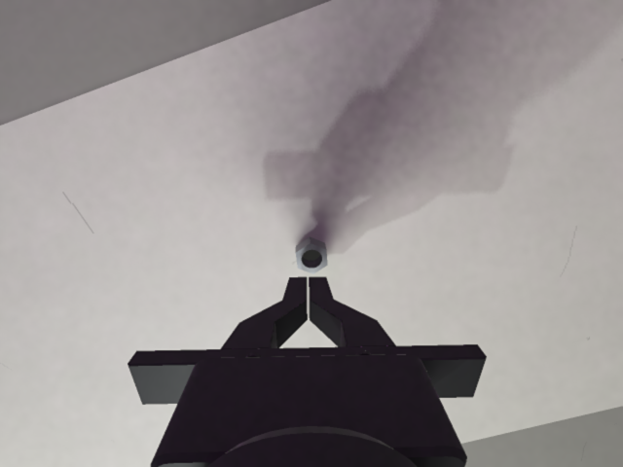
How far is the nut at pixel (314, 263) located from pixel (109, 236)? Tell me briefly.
About 0.108 m, straight-line.
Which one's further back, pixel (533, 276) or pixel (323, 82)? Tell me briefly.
Pixel (533, 276), it's more distant.
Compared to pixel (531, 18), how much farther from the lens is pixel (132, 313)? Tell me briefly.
Something like 0.049 m.
